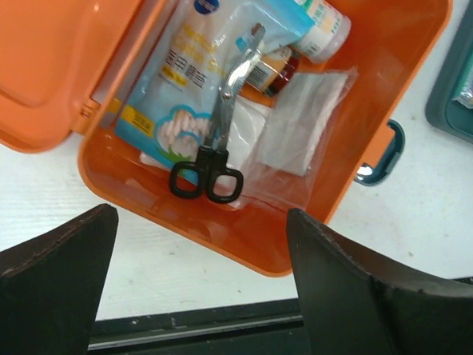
[request] What's the along-axis gap between the gripper tips and the blue-and-white packet at (194, 66)? Use a full sentence.
[reply] Counting only the direction the gripper points, the blue-and-white packet at (194, 66) is ahead of the jaw tips by 0.145 m.
[request] The tray at (467, 125) — left of the gripper or not? Return a boolean.
[reply] False
[request] The tray at (467, 125) is how far from the camera? Use a full sentence.
[reply] Seen from the camera, the tray at (467, 125) lies at a depth of 0.377 m.
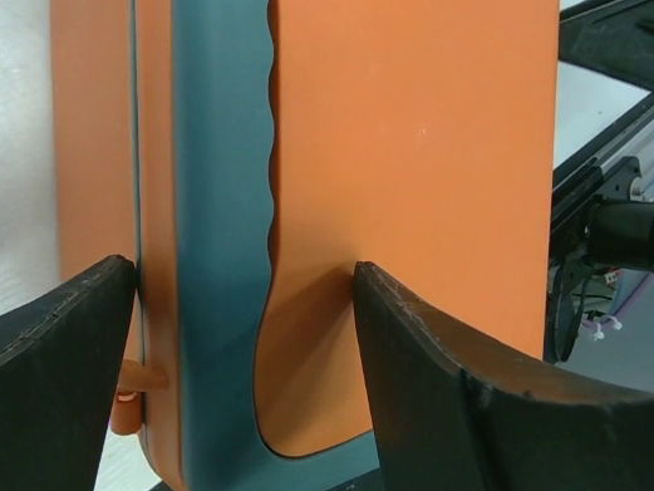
[request] What's the along-axis gap between the gripper tips and the teal handle at (220, 150)? Use a full sentence.
[reply] Counting only the direction the gripper points, the teal handle at (220, 150) is ahead of the jaw tips by 0.007 m.
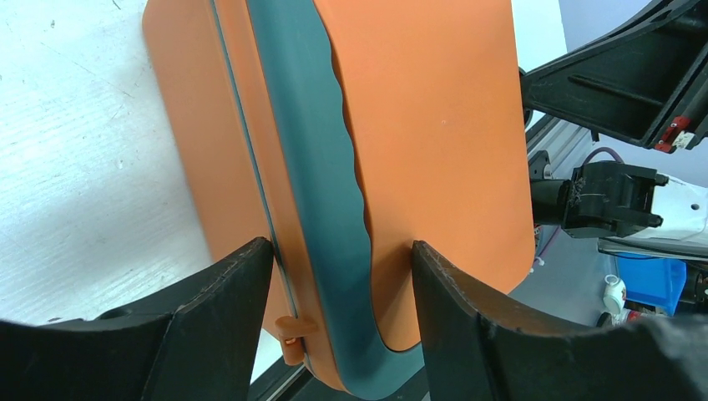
[request] What's the along-axis gap between the gripper tips and the kit at (435, 126)? Use a full sentence.
[reply] Counting only the direction the gripper points, the kit at (435, 126) is ahead of the jaw tips by 0.042 m.
